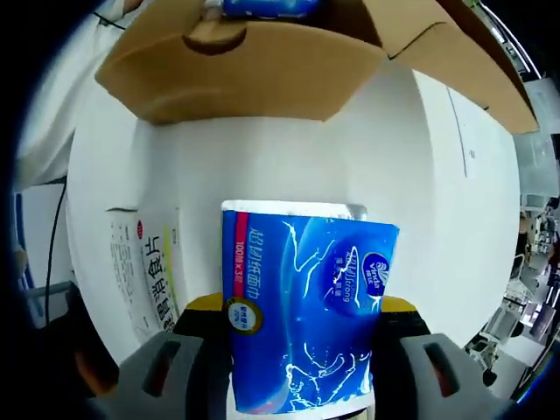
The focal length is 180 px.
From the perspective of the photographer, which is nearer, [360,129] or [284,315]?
[284,315]

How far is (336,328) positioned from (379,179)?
0.425ft

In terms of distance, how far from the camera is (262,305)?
7.1 centimetres

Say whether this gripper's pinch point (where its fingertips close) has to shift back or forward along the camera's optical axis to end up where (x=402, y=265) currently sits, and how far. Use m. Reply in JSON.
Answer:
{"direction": "forward", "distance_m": 0.034}

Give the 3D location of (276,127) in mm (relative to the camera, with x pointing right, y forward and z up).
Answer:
(-13, 135, 69)

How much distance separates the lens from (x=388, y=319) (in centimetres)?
7.0

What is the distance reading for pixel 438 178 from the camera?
0.166 m

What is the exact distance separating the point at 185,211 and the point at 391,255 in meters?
0.143

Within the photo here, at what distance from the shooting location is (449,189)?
171 mm

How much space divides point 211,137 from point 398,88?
20.8cm

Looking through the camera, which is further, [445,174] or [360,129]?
[445,174]

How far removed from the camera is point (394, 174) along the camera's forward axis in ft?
0.506

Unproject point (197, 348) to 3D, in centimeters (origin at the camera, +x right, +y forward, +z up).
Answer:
(-3.6, 4.8, -5.0)

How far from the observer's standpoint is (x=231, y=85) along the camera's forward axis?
0.271ft

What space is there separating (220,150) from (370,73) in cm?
11.6

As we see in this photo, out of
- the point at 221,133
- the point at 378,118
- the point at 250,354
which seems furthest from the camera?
the point at 378,118

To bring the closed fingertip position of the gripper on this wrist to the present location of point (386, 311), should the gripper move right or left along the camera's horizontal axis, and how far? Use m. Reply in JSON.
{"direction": "right", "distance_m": 0.037}

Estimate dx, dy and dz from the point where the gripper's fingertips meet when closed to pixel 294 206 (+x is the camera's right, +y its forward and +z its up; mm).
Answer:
(-10, 11, 61)

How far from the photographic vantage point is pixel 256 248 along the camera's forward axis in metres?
0.075

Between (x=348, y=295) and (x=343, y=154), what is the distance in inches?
4.45

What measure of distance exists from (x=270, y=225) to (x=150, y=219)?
0.074 m

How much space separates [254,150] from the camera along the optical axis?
0.439 ft

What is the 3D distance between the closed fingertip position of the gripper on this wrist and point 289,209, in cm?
6.1

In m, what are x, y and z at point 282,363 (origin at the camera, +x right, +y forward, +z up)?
(-0.005, 0.067, -0.072)

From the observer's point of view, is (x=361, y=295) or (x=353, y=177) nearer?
(x=361, y=295)

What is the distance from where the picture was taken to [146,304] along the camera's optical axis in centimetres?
7.0

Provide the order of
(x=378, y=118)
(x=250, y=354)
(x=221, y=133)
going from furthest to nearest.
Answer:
(x=378, y=118)
(x=221, y=133)
(x=250, y=354)
